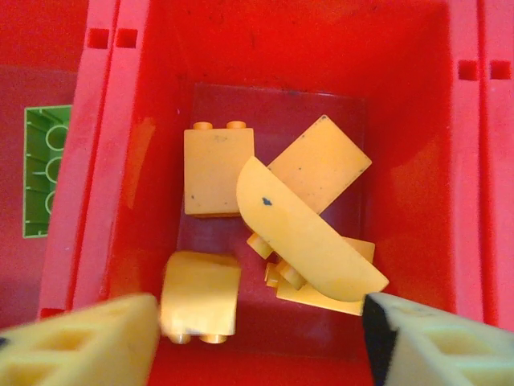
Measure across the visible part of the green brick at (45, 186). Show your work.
Physical span ≈ 6.3 cm
Edge pixels: (45, 235), (47, 106)
Apparent span = √((47 - 45)² + (235 - 106)²) = 129 px
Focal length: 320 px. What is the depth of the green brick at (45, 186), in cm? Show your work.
Distance = focal length × physical span / apparent span = 320 × 6.3 / 129 = 15.6 cm
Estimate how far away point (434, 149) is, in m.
0.11
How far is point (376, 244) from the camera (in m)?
0.15
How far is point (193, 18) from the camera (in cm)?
12.2
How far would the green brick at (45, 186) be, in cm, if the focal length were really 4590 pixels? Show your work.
Distance = focal length × physical span / apparent span = 4590 × 6.3 / 129 = 224.2 cm
